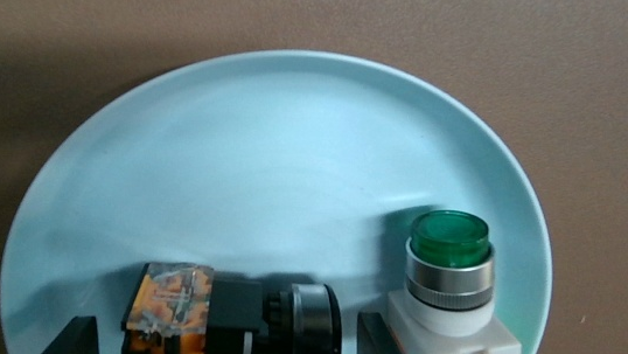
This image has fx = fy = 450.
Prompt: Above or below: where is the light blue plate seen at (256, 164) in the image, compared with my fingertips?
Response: above

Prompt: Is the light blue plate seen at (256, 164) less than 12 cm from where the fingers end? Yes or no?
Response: yes

